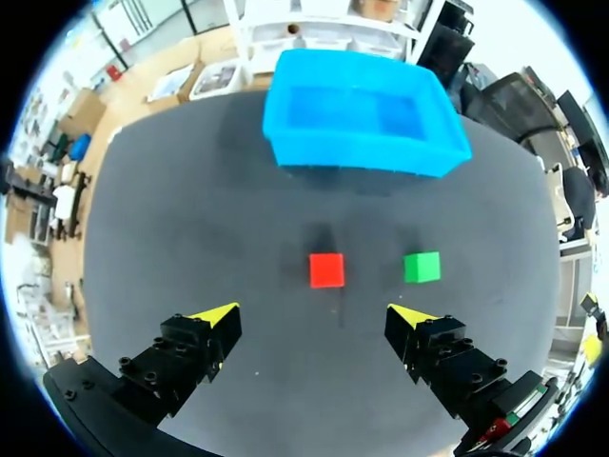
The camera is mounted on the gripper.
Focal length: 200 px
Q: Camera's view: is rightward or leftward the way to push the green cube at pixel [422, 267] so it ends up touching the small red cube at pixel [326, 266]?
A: Leftward.
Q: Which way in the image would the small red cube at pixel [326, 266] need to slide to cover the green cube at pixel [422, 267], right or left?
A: Right.
